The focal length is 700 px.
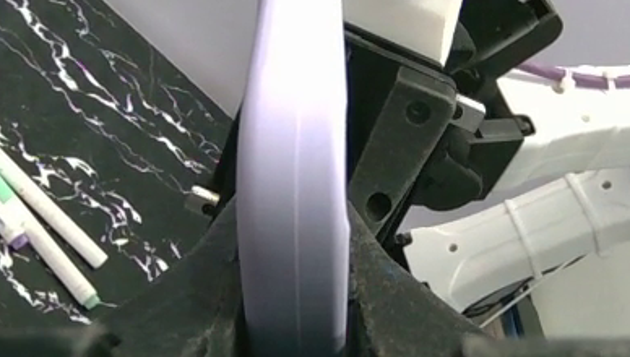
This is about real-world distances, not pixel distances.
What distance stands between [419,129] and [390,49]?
0.033m

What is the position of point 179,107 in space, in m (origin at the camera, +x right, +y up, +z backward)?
(-0.136, 0.072, -0.702)

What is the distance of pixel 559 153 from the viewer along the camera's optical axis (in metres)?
0.395

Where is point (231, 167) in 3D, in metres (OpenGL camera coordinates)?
(-0.032, 0.004, -0.270)

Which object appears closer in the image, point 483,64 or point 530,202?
point 483,64

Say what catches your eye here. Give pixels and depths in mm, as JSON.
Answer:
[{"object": "lavender phone case", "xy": [294, 101], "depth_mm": 84}]

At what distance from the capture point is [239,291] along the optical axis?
0.091 metres

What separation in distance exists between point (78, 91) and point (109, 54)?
7.6cm

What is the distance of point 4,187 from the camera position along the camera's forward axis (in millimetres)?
474

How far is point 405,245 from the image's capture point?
0.549m

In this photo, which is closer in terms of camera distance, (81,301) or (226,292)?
(226,292)

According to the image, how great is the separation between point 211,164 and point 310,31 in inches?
23.94

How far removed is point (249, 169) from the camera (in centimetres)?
8.0

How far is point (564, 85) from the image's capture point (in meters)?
0.401

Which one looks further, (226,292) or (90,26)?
(90,26)

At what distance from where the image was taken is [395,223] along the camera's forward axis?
0.245 meters

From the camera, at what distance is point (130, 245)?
55.0 centimetres

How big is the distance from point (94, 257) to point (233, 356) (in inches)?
18.35
